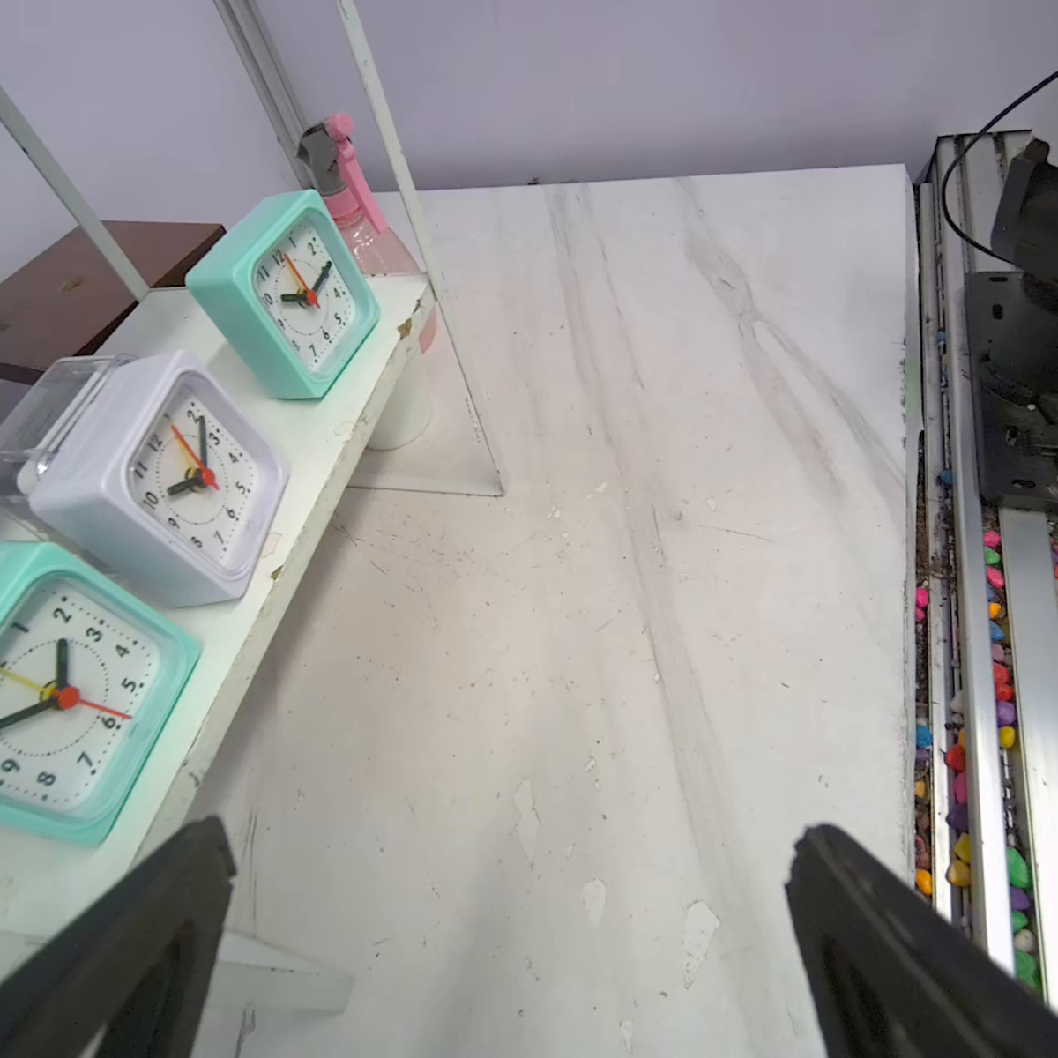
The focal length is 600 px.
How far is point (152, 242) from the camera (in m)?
0.414
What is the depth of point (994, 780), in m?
0.271
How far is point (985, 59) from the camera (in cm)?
51.4
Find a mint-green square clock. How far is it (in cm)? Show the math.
Location: (276, 284)
Endpoints: (232, 347), (349, 252)
Apparent size = sqrt((349 - 232)^2 + (347 - 252)^2) = 151 px
Real size: about 6.6 cm
Depth = focal length * real size / apparent size = 600 * 6.6 / 151 = 26.2 cm
